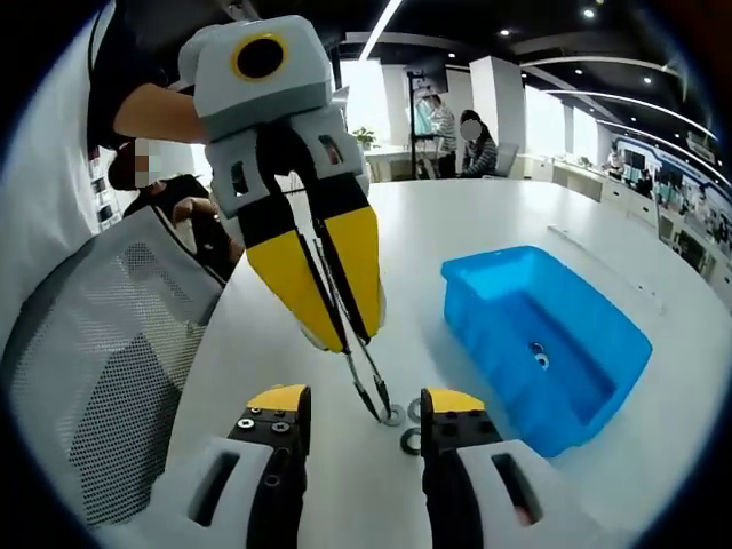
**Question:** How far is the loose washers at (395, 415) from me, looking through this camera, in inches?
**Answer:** The camera is 5.4 in from the loose washers at (395, 415).

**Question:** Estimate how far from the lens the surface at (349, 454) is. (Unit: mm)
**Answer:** Roughly 116 mm from the viewpoint.

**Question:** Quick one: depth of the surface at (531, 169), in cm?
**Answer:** About 259.5 cm from the camera.

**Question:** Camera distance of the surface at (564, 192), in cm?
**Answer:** 65.7 cm.

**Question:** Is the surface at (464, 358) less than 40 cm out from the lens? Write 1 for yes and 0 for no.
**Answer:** 1

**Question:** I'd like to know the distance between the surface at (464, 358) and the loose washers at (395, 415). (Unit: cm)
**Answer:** Around 7.1 cm, point to point.

